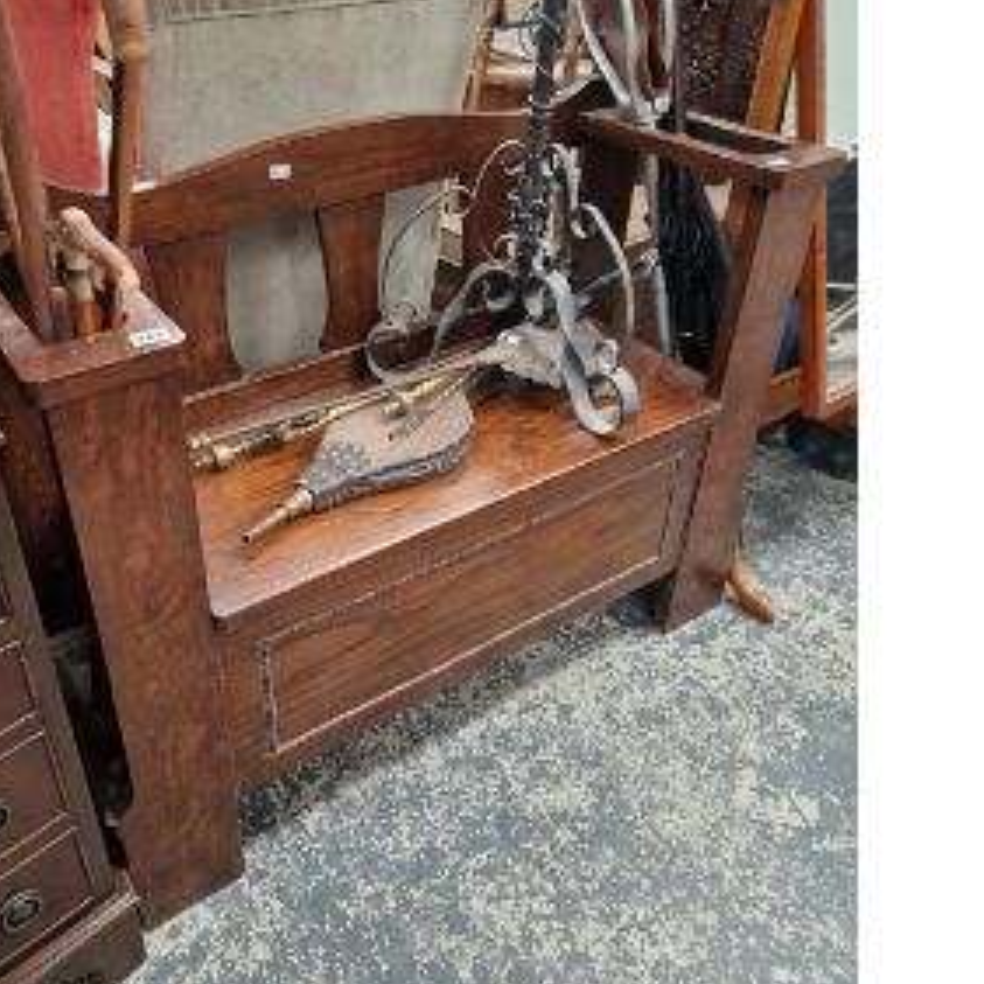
Pixel 278,110 appears at a camera distance of 1.71 m.
In terms of distance to the camera, between the wooden armrest at 719,148 and the wooden walking stick with curved handle at 8,61 the larger belongs to the wooden armrest.
Pixel 684,779 is at a depth of 1.85 m.
Looking through the camera, pixel 299,600 is about 1.53 m away.
The camera sees pixel 667,250 at a depth of 2.09 m.
The wooden armrest at 719,148 and the wooden walking stick with curved handle at 8,61 sit about 1.12 m from each other.
A string stretched from pixel 684,779 to pixel 667,250 would measure 0.92 m.
Taking depth into account, pixel 299,600 and pixel 278,110 are 0.73 m apart.
